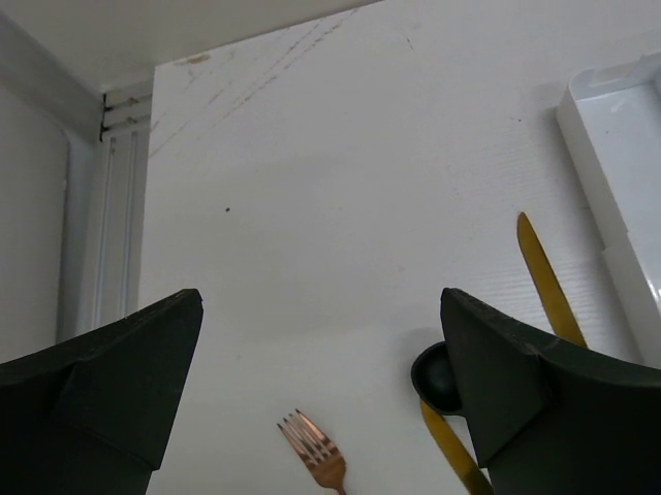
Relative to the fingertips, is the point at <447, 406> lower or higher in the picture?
lower
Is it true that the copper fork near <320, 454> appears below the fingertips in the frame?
yes
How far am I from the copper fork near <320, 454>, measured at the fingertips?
0.202 m
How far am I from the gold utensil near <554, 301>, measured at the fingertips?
0.225 m
